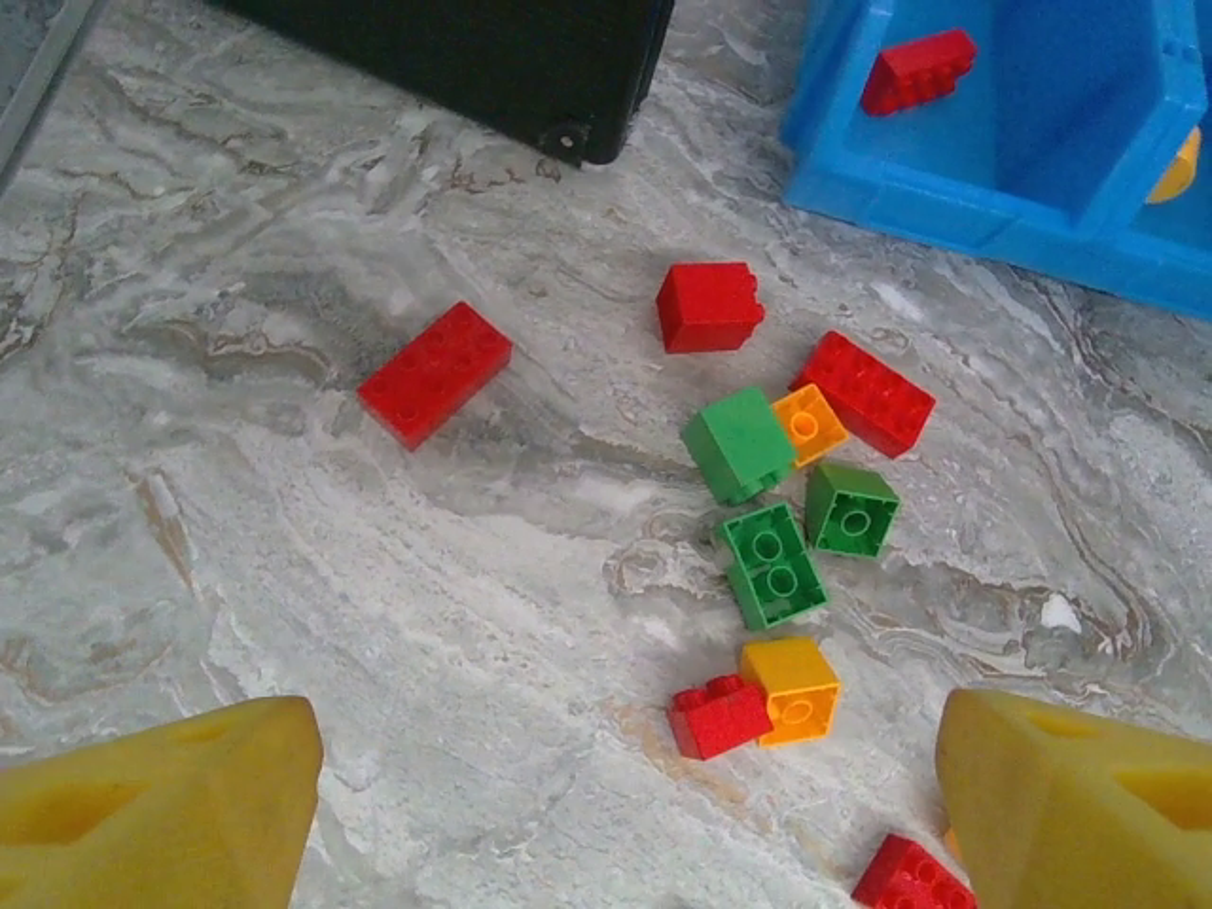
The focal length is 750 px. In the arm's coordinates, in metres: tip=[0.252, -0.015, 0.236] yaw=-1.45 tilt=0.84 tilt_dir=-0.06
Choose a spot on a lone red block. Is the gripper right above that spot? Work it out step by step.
Lone red block: at (434, 375)
Going straight down, the gripper lands at: (520, 741)
Offset right in the picture ≈ -0.046 m
Offset up in the picture ≈ 0.148 m
Picture right, in the arm's axes = (cos(yaw), sin(yaw)) = (cos(-1.45), sin(-1.45)) = (0.121, -0.993)
Picture up, in the arm's axes = (-sin(yaw), cos(yaw)) = (0.993, 0.121)
Move = offset right * picture right + offset up * picture up = -0.046 * (0.121, -0.993) + 0.148 * (0.993, 0.121) = (0.141, 0.064) m
Goal = tip + move = (0.252, -0.015) + (0.141, 0.064) = (0.393, 0.049) m
Length of the move = sqrt(0.141^2 + 0.064^2) = 0.155 m
Lined up (within 0.02 m)? 0.155 >= 0.02, so no
